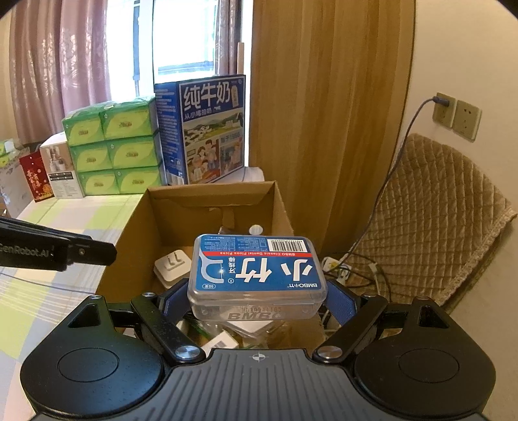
Turned upside down by a half turn, would the image show the white plug adapter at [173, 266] in its right half?
A. yes
B. no
A.

Would turning the camera left reduce the error in centring the white plug adapter?
A. yes
B. no
A.

To reach the cardboard box at [168, 218] from the image centre, should the gripper move away from or towards the image's left edge?
A. away from
B. towards
B.

